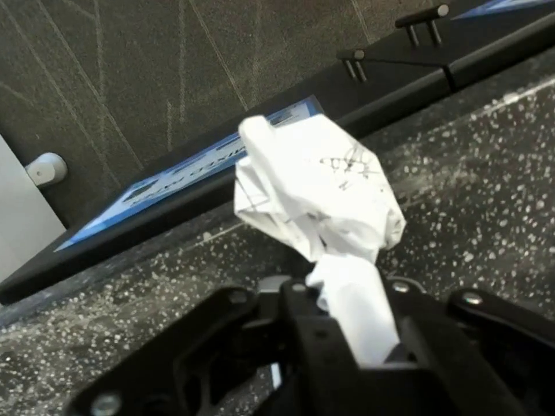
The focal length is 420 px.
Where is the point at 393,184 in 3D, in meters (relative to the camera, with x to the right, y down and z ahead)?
(0.045, -0.009, 0.168)

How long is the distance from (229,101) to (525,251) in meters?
0.876

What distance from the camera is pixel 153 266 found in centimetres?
18.3

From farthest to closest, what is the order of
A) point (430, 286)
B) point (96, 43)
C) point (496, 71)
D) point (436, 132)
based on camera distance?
point (96, 43) > point (496, 71) > point (430, 286) > point (436, 132)

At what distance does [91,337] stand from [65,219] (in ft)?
3.361

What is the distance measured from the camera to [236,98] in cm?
98.0

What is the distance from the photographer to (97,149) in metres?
1.034

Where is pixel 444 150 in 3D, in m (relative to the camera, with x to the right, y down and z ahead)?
(0.062, -0.021, 0.163)

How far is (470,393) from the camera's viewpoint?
7.8 cm

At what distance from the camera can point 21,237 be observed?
90.7cm

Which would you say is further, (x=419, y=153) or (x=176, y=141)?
(x=176, y=141)

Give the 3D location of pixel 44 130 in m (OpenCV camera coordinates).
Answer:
(-0.579, -0.192, 1.020)

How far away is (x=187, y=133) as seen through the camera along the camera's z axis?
101.2cm

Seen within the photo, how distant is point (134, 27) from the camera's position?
36.75 inches

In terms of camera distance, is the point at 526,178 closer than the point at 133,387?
No

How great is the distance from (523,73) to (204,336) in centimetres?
15.3

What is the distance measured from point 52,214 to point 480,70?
101.9cm

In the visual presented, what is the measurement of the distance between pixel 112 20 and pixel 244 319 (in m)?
1.001

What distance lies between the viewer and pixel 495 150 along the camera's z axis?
0.162 m

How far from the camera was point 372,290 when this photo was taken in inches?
4.79

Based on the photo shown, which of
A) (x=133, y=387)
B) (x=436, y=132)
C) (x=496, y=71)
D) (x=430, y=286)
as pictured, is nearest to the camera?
(x=133, y=387)

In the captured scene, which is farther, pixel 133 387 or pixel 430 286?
pixel 430 286

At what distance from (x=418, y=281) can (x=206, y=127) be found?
885mm
